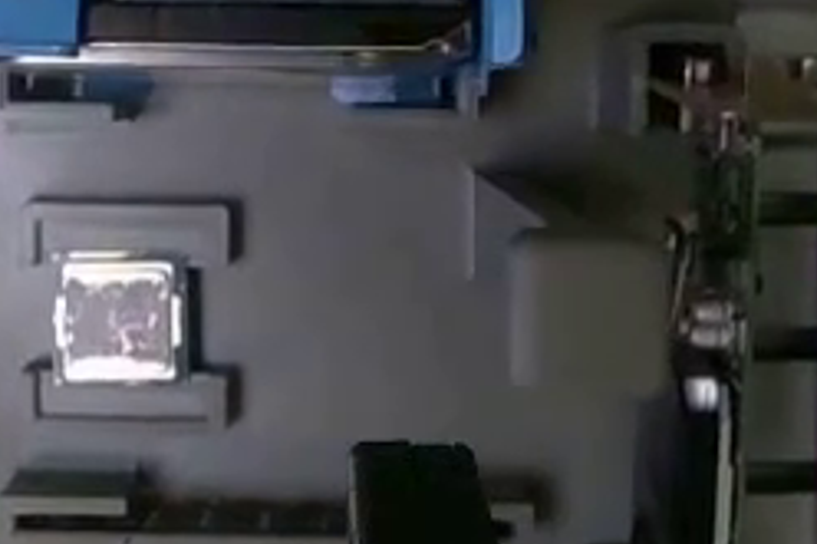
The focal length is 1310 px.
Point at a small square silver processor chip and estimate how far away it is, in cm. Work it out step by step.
Pixel: (116, 301)
Endpoints: (57, 319), (182, 319)
Apparent span = 182 − 57 = 125 px
Physical span ≈ 3.4 cm
Depth = focal length × physical span / apparent span = 1310 × 3.4 / 125 = 35.6 cm
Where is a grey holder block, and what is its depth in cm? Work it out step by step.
Pixel: (182, 232)
Endpoints: (24, 232), (235, 236)
Apparent span = √((235 − 24)² + (236 − 232)²) = 211 px
Physical span ≈ 5.8 cm
Depth = focal length × physical span / apparent span = 1310 × 5.8 / 211 = 36.0 cm
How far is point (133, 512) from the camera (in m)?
0.355
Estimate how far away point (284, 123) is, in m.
0.367
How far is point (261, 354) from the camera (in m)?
0.369
